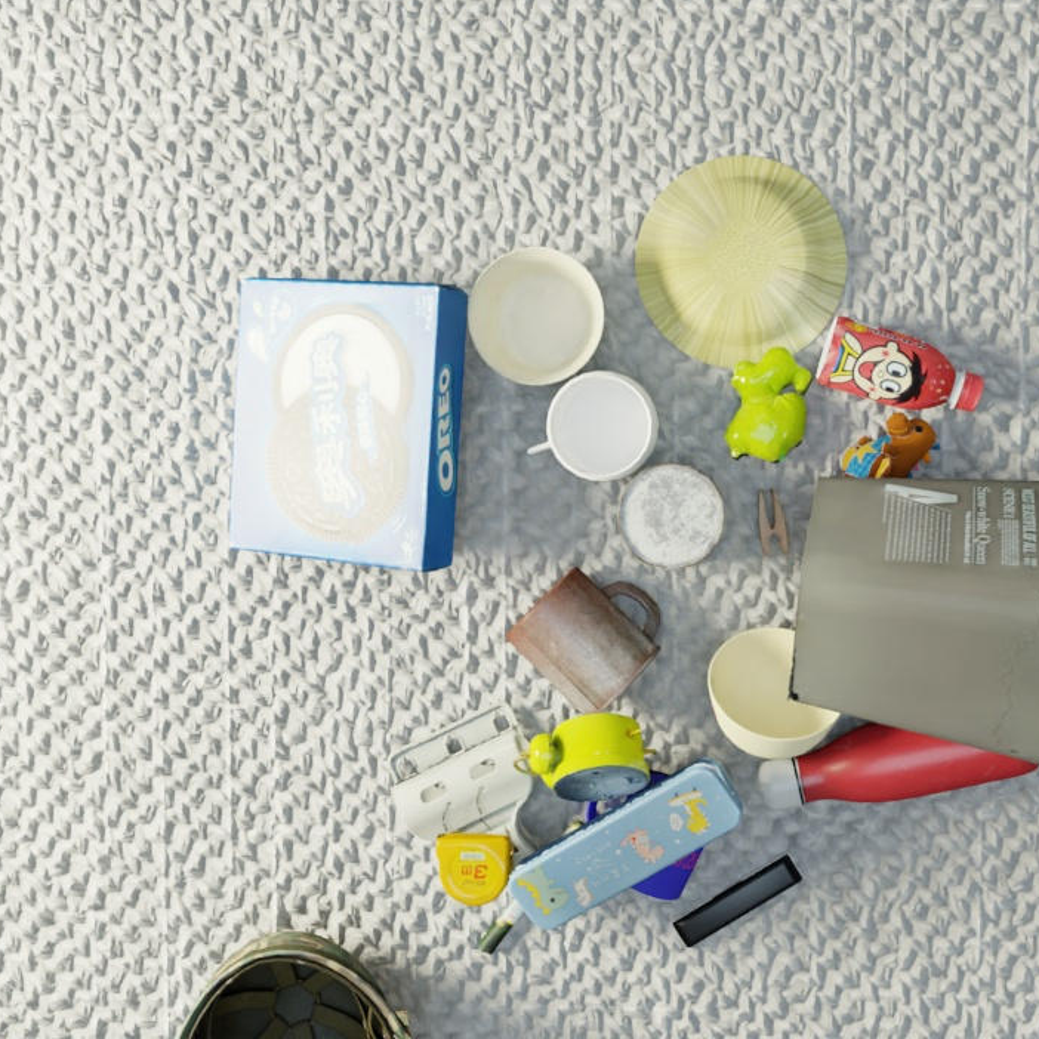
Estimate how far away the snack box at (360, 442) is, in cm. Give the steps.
Edge pixels: (350, 281), (350, 563)
Physical size ~ 23.9 cm
Size in the image = 563 - 281 = 282 px
Focal length ~ 1360 px
Depth = focal length * physical size / size in the image = 1360 * 23.9 / 282 = 115.3 cm
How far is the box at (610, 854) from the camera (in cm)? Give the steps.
Edge pixels: (517, 906), (732, 785)
Physical size ~ 20.4 cm
Size in the image = sqrt((732 - 517)**2 + (906 - 785)**2) = 247 px
Depth = focal length * physical size / size in the image = 1360 * 20.4 / 247 = 112.3 cm
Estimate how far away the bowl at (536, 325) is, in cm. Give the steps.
Edge pixels: (536, 247), (536, 386)
Physical size ~ 11.9 cm
Size in the image = 386 - 247 = 139 px
Depth = focal length * physical size / size in the image = 1360 * 11.9 / 139 = 116.4 cm
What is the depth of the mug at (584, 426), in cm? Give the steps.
Edge pixels: (550, 403), (652, 450)
Physical size ~ 9.7 cm
Size in the image = sqrt((652 - 550)**2 + (450 - 403)**2) = 112 px
Depth = focal length * physical size / size in the image = 1360 * 9.7 / 112 = 117.8 cm
